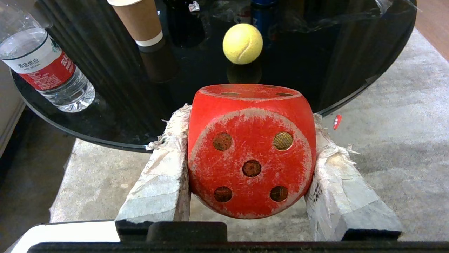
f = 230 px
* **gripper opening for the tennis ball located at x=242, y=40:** 0.063 m
